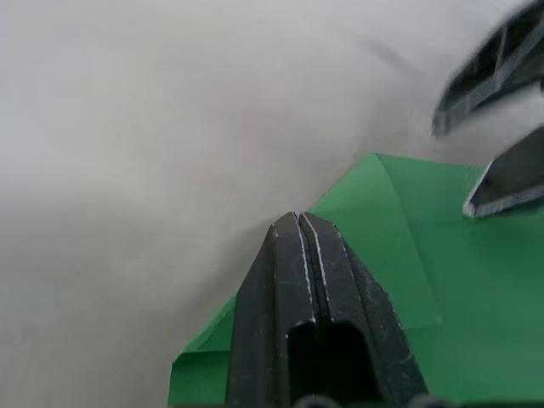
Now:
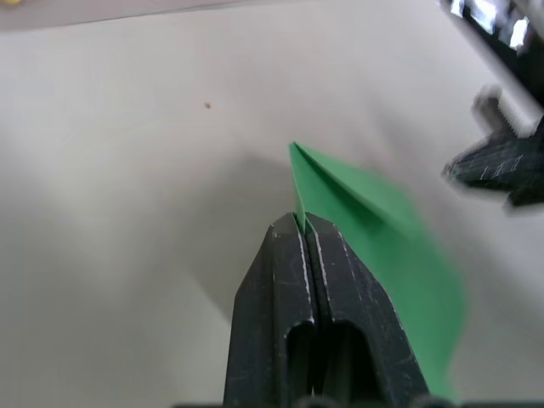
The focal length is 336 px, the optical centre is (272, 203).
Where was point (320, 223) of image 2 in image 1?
on the gripper
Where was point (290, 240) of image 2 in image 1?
on the gripper
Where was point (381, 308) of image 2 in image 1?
on the gripper
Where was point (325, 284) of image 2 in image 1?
on the gripper
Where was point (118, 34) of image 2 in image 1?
out of view
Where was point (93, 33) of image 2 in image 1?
out of view
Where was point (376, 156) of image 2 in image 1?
[288, 123]
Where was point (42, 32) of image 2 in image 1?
out of view
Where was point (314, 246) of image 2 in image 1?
on the gripper
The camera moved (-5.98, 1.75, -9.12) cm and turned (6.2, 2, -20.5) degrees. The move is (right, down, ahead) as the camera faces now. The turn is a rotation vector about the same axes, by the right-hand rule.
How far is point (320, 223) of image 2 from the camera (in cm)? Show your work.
Same point in image 1: it moves with the camera, so can't triangulate
Depth: about 8.1 cm
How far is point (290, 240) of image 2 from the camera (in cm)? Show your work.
Same point in image 1: it moves with the camera, so can't triangulate
Depth: about 7.5 cm
